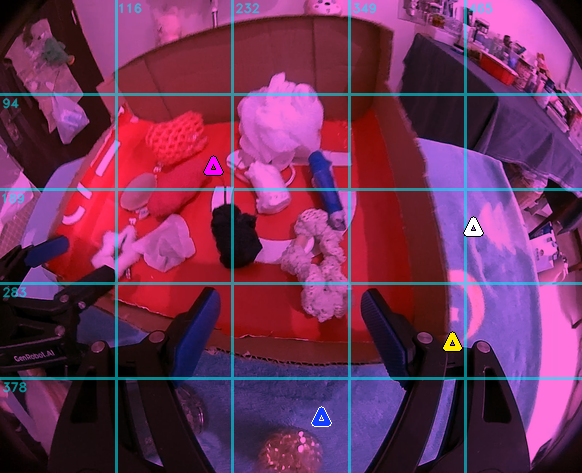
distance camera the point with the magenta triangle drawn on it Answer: Somewhere near 235 mm.
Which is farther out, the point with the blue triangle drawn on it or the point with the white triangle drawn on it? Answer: The point with the white triangle drawn on it is the more distant one.
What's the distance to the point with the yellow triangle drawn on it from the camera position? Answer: I'd say 131 mm.
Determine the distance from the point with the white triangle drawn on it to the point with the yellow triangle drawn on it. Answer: Looks like 122 mm.
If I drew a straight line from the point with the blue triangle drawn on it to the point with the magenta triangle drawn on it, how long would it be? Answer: Around 260 mm.
